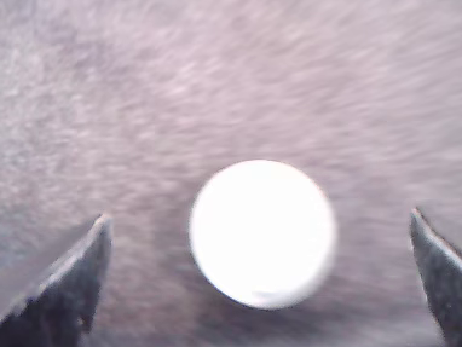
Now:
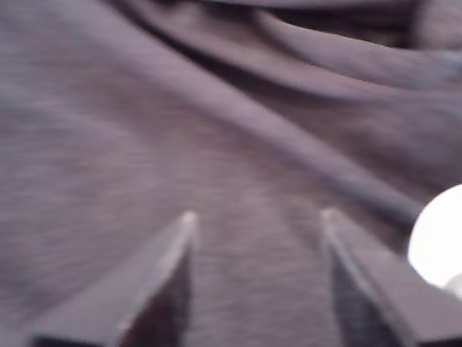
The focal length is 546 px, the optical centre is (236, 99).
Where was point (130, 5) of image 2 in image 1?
out of view
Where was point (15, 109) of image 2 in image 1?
out of view
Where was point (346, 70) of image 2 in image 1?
out of view
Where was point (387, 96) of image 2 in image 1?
out of view
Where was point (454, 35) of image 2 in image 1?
out of view
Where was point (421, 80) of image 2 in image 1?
out of view
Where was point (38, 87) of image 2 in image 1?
out of view
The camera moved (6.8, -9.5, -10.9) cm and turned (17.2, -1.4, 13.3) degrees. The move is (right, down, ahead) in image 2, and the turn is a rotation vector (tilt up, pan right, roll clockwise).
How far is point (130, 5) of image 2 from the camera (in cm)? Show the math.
In image 1: out of view, so can't triangulate
Estimated depth ≈ 39.1 cm
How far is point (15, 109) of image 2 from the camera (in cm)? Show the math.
In image 1: out of view, so can't triangulate
Estimated depth ≈ 35.4 cm
